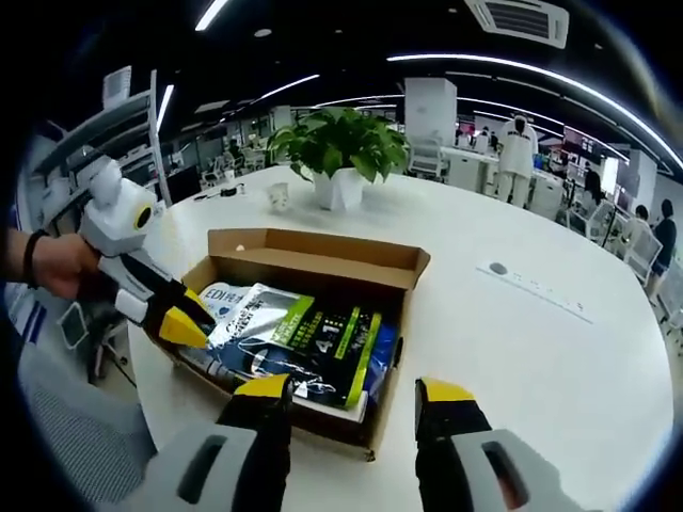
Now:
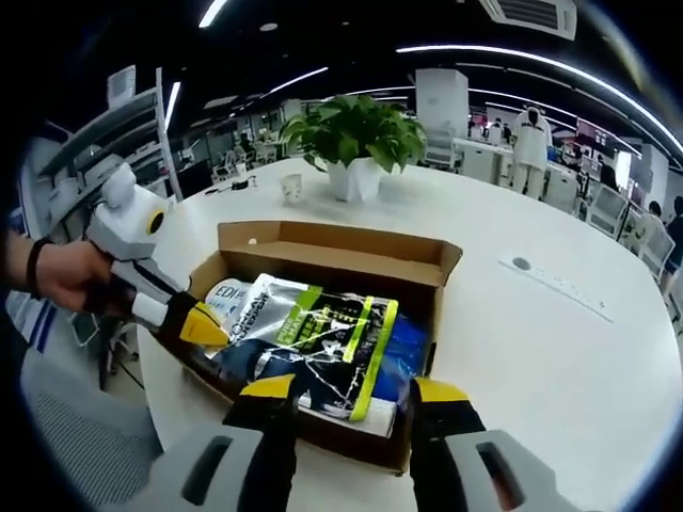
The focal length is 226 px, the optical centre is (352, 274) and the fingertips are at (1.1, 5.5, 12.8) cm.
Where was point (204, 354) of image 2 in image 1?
[196, 351]
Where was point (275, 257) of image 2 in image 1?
[262, 263]
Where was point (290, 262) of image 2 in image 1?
[276, 268]
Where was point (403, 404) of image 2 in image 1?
[376, 394]
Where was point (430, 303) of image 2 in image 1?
[400, 304]
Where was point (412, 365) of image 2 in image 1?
[382, 359]
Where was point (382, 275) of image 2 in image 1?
[359, 279]
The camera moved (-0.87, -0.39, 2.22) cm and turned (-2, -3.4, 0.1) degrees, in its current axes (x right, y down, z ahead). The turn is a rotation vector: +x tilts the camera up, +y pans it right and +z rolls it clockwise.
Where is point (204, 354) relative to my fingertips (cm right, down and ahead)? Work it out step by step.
Match in image 1: (196, 351)
Lens distortion: large, but it mostly cancels out here
Without the rotation = (196, 351) rotated by (2, 3.4, -0.1) degrees = (217, 340)
Shift in y = 340 − 354 = -14 px
Pixels from centre = 340 − 274 = 66 px
Depth = (focal length × move down − pixels from centre × move ahead) / shift = (226 × (-0.39) − 66 × 2.22) / (-14) = (-88.14 − 146.52) / (-14) = -234.66 / (-14) = 16.8 cm
Right of the camera ≈ -13.9 cm
Down from the camera ≈ 7.4 cm
Offset = (right, down, depth) − fingertips = (-13.9, 7.4, 16.8) − (1.1, 5.5, 12.8) = (-15.0, 1.9, 4.0) cm
Between the fingers? no
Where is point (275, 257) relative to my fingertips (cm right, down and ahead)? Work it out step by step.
Match in image 1: (262, 263)
Lens distortion: small
Without the rotation = (262, 263) rotated by (2, 3.4, -0.1) degrees = (277, 256)
Shift in x = 277 − 275 = 2 px, too small to triangulate
Depth ≈ 24.9 cm
Right of the camera ≈ -8.9 cm
Down from the camera ≈ -2.0 cm
Offset = (right, down, depth) − fingertips = (-8.9, -2.0, 24.9) − (1.1, 5.5, 12.8) = (-10.0, -7.5, 12.1) cm
Between the fingers? no
